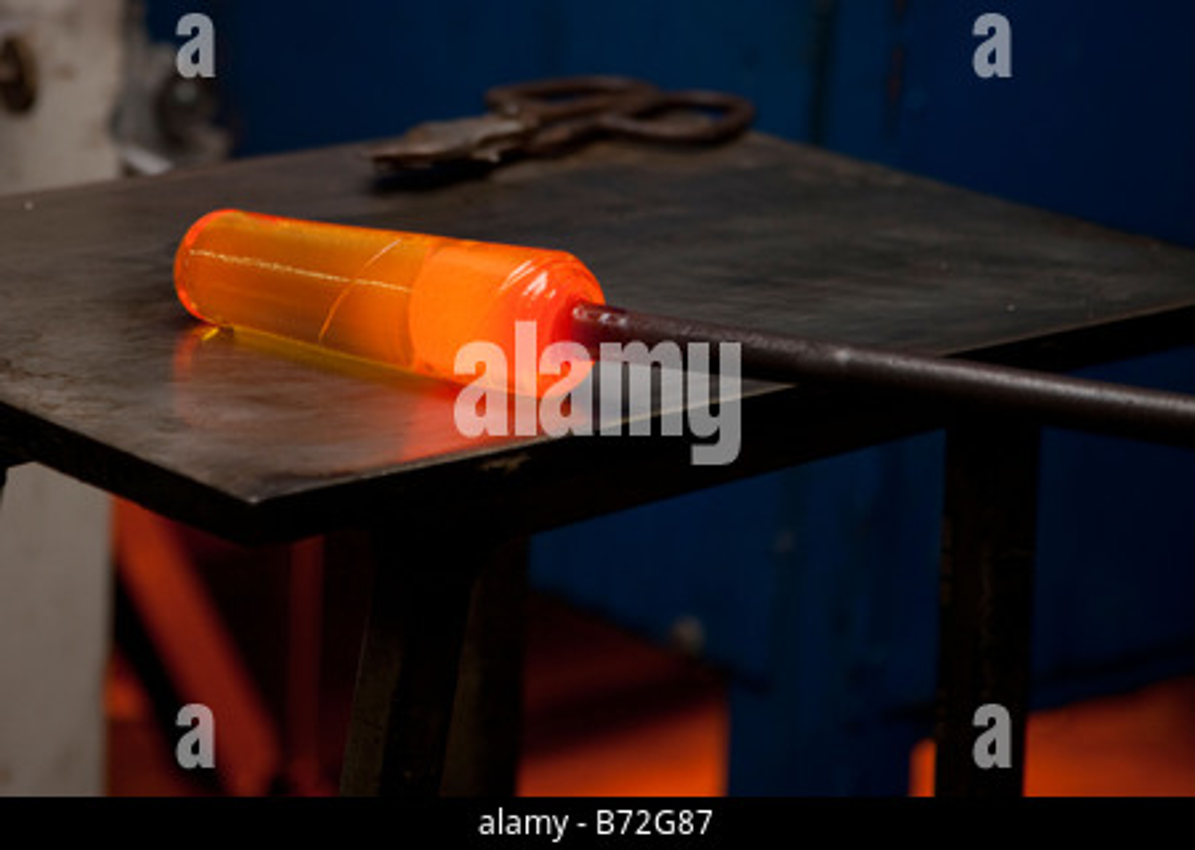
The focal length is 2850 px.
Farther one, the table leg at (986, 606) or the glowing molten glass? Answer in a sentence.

The table leg is the farther one.

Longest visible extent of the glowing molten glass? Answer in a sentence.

I make the glowing molten glass about 0.6 feet.

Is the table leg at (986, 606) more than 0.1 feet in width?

yes

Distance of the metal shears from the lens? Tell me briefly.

5.5 feet, roughly.

